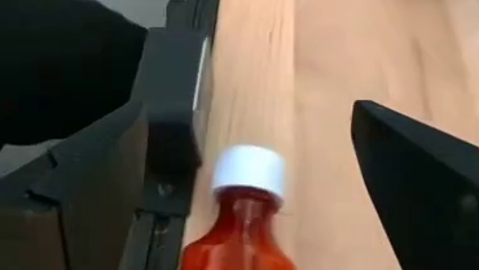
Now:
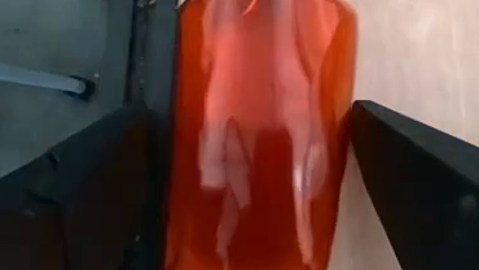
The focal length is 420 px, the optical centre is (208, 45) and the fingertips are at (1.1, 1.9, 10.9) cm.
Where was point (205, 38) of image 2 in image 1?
out of view
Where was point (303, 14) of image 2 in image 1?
[261, 267]
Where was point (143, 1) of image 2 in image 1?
[158, 230]
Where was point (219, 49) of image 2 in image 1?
out of view
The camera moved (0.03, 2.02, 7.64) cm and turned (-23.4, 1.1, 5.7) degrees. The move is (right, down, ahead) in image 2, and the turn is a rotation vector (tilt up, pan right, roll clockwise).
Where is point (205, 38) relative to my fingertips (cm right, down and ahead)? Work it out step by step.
Match in image 1: out of view, so can't triangulate
Depth by eye ≈ 9.3 cm
Right of the camera = (x - centre x) · depth / focal length = (205 - 208) · 9.3 / 420 = -0.1 cm
Down from the camera = (y - centre y) · depth / focal length = (38 - 45) · 9.3 / 420 = -0.2 cm
Offset = (right, down, depth) - fingertips = (-0.1, -0.2, 9.3) - (1.1, 1.9, 10.9) = (-1.2, -2.1, -1.6) cm
Between the fingers? no
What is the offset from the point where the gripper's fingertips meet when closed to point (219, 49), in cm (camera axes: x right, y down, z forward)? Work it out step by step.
Match in image 1: out of view, so can't triangulate
Depth by eye ≈ 9.1 cm
Right of the camera = (x - centre x) · depth / focal length = (219 - 208) · 9.1 / 420 = 0.2 cm
Down from the camera = (y - centre y) · depth / focal length = (49 - 45) · 9.1 / 420 = 0.1 cm
Offset = (right, down, depth) - fingertips = (0.2, 0.1, 9.1) - (1.1, 1.9, 10.9) = (-0.9, -1.8, -1.8) cm
Between the fingers? no
